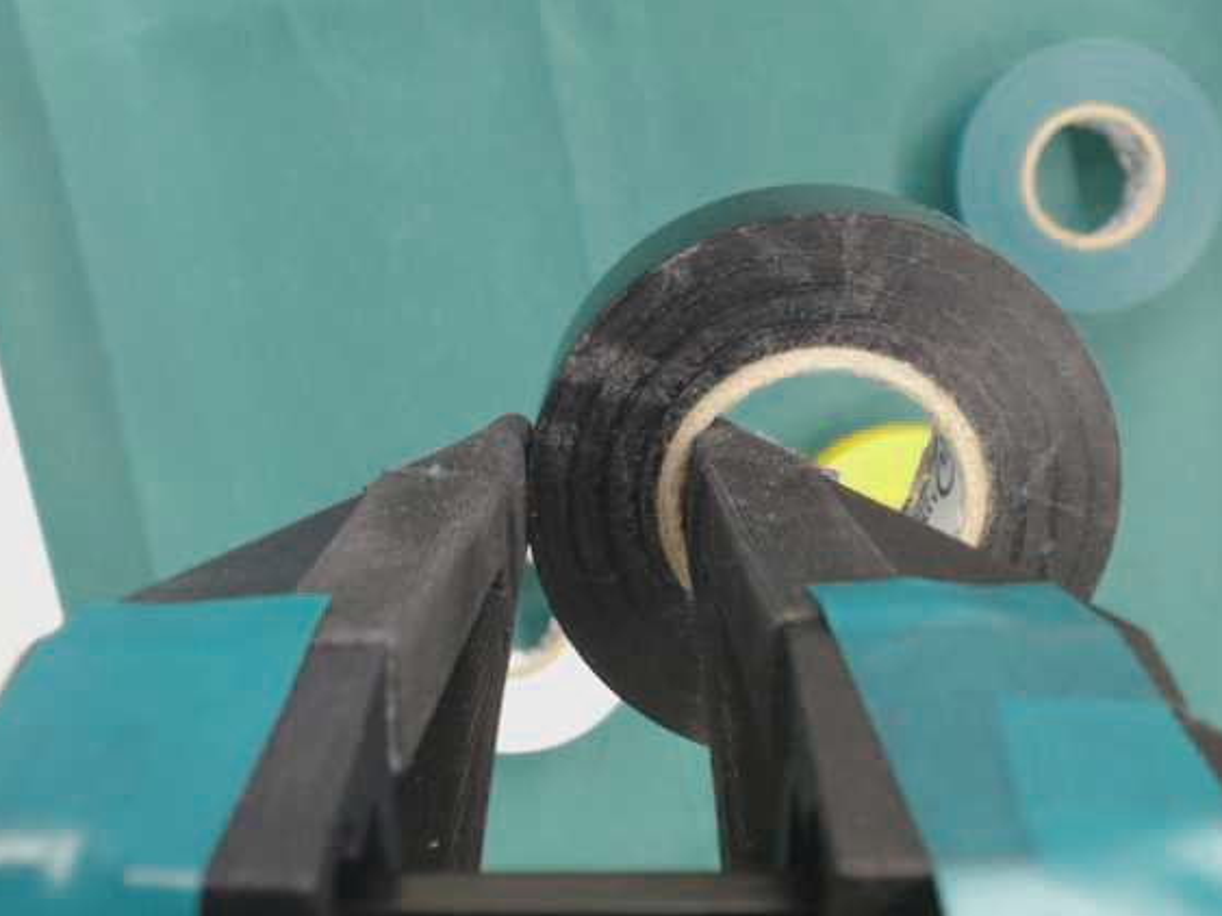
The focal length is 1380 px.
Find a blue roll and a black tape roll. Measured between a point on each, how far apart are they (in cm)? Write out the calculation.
Blue roll: at (1114, 87), depth ≈ 36.4 cm
Black tape roll: at (775, 276), depth ≈ 14.3 cm
Gap in the image plane ≈ 13.8 cm
Depth gap = 36.4 - 14.3 = 22.1 cm
Straight-line distance = √(gap in the image plane² + depth gap²) = √(13.8² + 22.1²) = 26.1 cm
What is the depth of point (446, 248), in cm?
38.6
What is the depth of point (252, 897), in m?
0.069
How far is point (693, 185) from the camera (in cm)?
38.5
